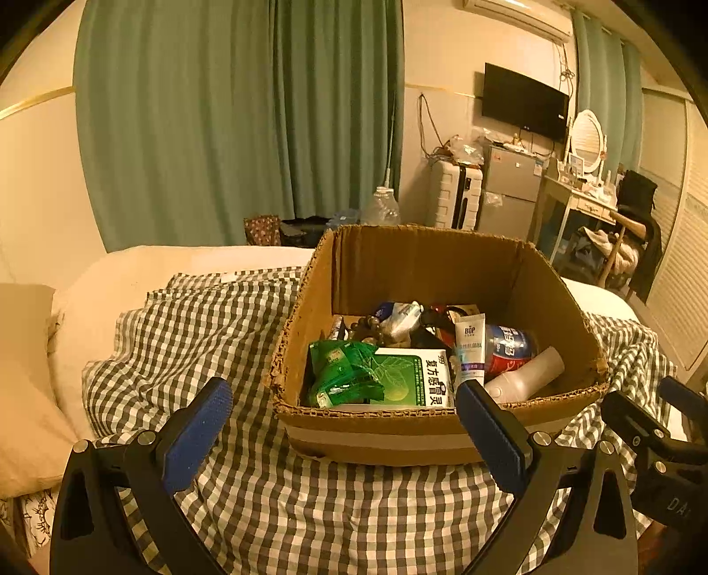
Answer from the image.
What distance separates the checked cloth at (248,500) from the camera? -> 0.210 m
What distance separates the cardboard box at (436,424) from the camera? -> 0.148 m
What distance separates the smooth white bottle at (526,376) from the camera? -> 0.213 m
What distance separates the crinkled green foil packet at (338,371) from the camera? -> 0.218 m
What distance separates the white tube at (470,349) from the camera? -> 0.242 m
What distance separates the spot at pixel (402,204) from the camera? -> 1.976 m
